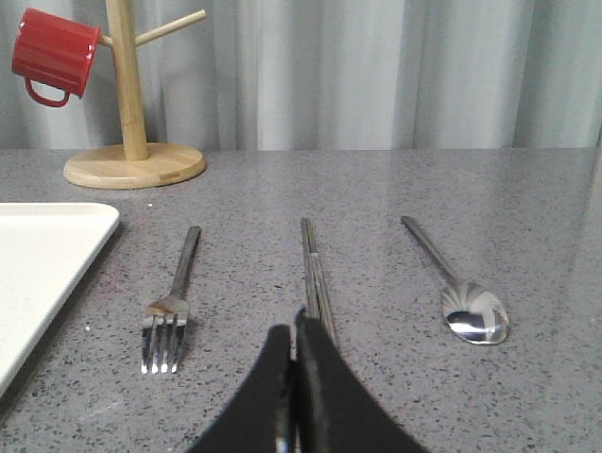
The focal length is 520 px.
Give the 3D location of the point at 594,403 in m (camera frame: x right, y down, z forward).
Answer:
(0.138, 0.083, 0.254)

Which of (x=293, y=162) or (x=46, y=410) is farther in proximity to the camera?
(x=293, y=162)

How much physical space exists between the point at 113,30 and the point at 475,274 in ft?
1.34

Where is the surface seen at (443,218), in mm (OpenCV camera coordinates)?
(125, -7, 465)

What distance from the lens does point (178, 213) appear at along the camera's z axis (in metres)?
0.46

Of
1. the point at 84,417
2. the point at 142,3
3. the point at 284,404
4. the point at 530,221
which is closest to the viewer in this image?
the point at 284,404

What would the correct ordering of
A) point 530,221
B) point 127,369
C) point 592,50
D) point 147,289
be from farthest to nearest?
point 592,50 → point 530,221 → point 147,289 → point 127,369

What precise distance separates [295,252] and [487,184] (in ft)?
0.85

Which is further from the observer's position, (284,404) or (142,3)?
(142,3)

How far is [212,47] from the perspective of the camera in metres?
0.62

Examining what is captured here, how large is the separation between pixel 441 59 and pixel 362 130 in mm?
126

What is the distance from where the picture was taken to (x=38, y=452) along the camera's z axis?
0.715 feet

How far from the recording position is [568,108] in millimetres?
677

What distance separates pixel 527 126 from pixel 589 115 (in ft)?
0.25

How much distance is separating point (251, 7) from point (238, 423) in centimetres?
59.5

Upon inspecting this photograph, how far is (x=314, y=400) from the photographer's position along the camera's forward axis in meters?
0.08

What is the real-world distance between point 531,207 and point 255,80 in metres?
0.34

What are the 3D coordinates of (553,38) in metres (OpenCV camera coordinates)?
(0.306, -0.227, 0.643)

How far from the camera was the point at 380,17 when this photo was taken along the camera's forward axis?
60.8cm

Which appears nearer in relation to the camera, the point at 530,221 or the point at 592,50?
the point at 530,221

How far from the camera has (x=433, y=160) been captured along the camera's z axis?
63.7cm

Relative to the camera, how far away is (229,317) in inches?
12.31

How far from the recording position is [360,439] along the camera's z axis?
0.233ft
